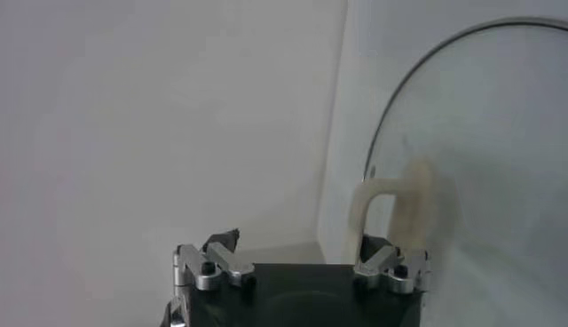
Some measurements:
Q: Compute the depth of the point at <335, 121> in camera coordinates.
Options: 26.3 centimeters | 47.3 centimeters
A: 47.3 centimeters
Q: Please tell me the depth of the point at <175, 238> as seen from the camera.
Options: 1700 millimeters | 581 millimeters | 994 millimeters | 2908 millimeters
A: 581 millimeters
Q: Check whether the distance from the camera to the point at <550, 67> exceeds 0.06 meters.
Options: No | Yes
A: Yes
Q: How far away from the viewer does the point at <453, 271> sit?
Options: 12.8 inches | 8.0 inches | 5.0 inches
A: 8.0 inches
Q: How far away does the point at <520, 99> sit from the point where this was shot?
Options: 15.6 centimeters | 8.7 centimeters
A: 15.6 centimeters
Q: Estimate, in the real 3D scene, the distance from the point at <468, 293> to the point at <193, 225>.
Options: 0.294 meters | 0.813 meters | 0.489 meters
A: 0.489 meters
